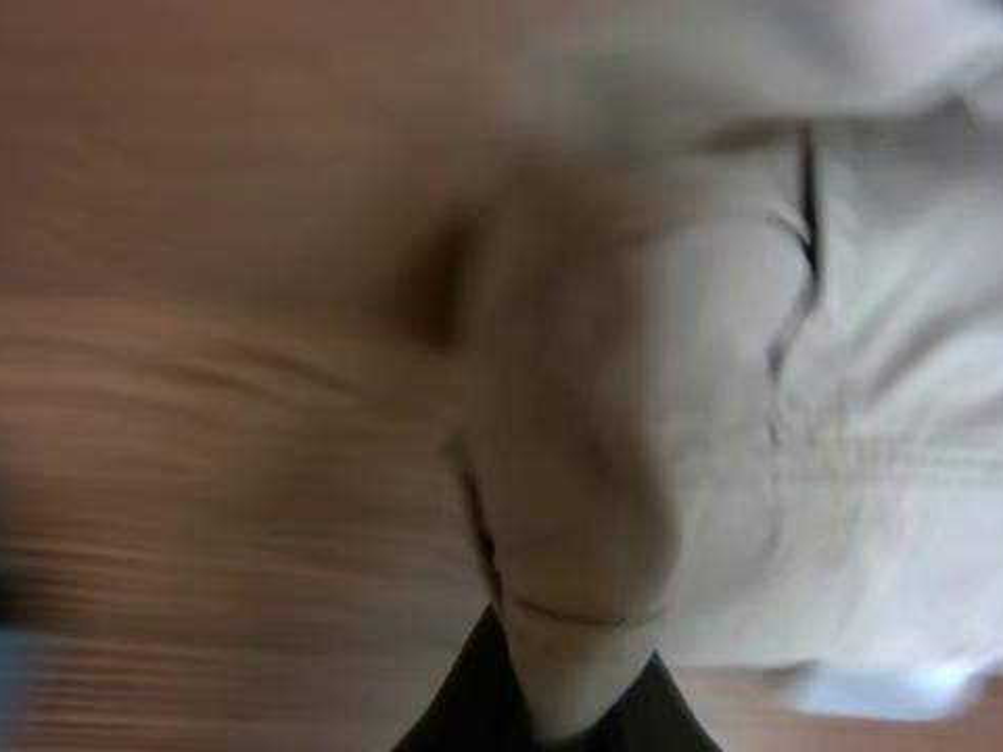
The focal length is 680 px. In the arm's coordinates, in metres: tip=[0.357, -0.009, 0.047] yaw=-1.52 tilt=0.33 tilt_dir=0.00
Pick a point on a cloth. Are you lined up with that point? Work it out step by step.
Cloth: pixel (604, 418)
Spot straight below the gripper: (556, 493)
Offset right in the image: about 0.011 m
Offset up in the image: about 0.018 m
Image right, in the arm's axes = (cos(yaw), sin(yaw)) = (cos(-1.52), sin(-1.52)) = (0.051, -0.999)
Image up, in the arm's axes = (-sin(yaw), cos(yaw)) = (0.999, 0.051)
Move = offset right * image right + offset up * image up = 0.011 * (0.051, -0.999) + 0.018 * (0.999, 0.051) = (0.019, -0.010) m
New position = tip + move = (0.357, -0.009) + (0.019, -0.010) = (0.376, -0.019) m
Distance to move = sqrt(0.019^2 + (-0.010)^2) = 0.021 m
Lined up (within 0.02 m)? 0.021 >= 0.02, so no
